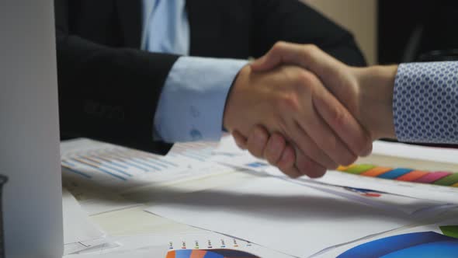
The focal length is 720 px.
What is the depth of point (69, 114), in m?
0.695
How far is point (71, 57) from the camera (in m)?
0.700
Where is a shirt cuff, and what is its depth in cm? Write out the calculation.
Position in the image: (195, 99)
Opposite edges: (166, 141), (222, 59)
Size in the image = sqrt((222 - 166)^2 + (141 - 59)^2) = 99 px
Physical size: about 9.5 cm
Distance from the camera = focal length * physical size / size in the image = 720 * 9.5 / 99 = 69.1 cm
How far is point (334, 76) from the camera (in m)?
0.673
